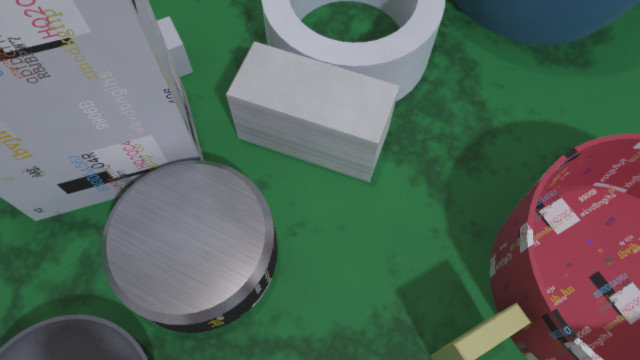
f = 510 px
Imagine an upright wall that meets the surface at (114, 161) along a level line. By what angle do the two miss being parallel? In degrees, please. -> 0 deg
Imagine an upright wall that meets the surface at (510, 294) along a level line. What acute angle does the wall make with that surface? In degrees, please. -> 2 deg
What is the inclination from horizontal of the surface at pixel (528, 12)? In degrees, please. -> 76 deg
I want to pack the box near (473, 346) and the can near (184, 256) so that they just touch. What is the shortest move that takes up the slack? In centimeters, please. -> 9.0 cm
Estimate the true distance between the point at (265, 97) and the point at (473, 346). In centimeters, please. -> 15.5 cm
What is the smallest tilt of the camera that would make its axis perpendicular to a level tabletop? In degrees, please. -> 24 deg
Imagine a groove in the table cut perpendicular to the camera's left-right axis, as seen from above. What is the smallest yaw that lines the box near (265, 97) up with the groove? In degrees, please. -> 71 deg
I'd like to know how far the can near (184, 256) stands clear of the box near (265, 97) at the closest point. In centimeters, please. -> 3.1 cm
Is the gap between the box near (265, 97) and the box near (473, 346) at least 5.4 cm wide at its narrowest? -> yes
